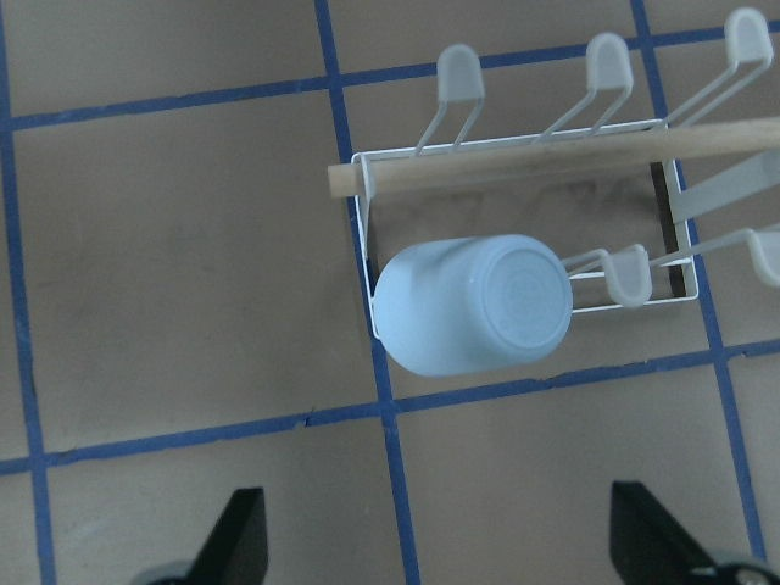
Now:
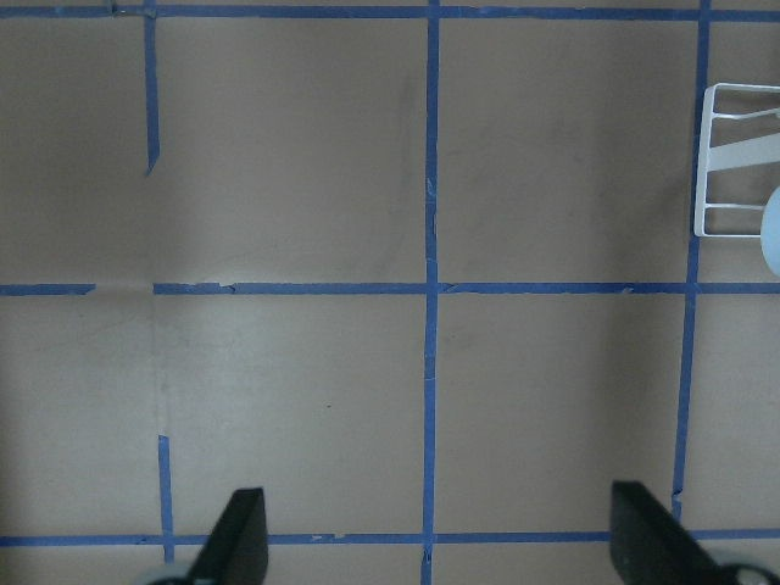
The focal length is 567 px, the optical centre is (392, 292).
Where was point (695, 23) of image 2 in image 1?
[325, 92]
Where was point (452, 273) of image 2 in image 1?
[63, 438]
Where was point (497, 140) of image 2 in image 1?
[102, 260]
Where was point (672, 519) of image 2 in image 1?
on the gripper
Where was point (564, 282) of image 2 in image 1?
[216, 426]
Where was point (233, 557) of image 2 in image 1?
on the gripper
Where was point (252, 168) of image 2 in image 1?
out of view
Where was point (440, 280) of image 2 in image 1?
[47, 450]
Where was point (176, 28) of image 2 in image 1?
out of view
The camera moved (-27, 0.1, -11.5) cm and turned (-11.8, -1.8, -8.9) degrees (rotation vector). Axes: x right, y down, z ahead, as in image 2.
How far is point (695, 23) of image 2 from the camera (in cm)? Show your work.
In image 1: (325, 92)
Lens distortion: small
Without the rotation = (325, 92) rotated by (11.8, 1.8, 8.9) degrees = (382, -58)
Shift in x = 382 − 695 = -313 px
Pixels from centre = 382 − 392 = -10 px
Depth = (focal length × move right − pixels from centre × move ahead) ÷ shift = (567 × (-27) − (-10) × (-11.5)) ÷ (-313) = (-15309 − 115) ÷ (-313) = -15424 ÷ (-313) = 49.3 cm
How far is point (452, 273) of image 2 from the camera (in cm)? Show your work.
In image 1: (63, 438)
Lens distortion: small
Without the rotation = (63, 438) rotated by (11.8, 1.8, 8.9) degrees = (84, 268)
Shift in x = 84 − 452 = -368 px
Pixels from centre = 84 − 392 = -308 px
Depth = (focal length × move right − pixels from centre × move ahead) ÷ shift = (567 × (-27) − (-308) × (-11.5)) ÷ (-368) = (-15309 − 3542) ÷ (-368) = -18851 ÷ (-368) = 51.2 cm
